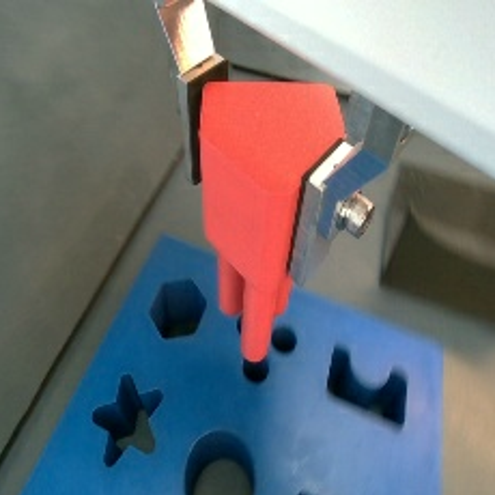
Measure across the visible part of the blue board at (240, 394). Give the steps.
Actual size ≈ 24.5 cm
Edges: (76, 394), (440, 394)
Apparent size = 440 − 76 = 364 px
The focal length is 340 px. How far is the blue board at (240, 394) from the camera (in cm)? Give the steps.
Distance from the camera = focal length × actual size ÷ apparent size = 340 × 24.5 ÷ 364 = 22.9 cm
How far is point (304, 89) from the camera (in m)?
0.139
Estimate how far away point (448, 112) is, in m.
0.064
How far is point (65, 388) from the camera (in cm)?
28.4
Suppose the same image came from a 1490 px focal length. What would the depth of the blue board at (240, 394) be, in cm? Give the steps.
Distance from the camera = focal length × actual size ÷ apparent size = 1490 × 24.5 ÷ 364 = 100.3 cm
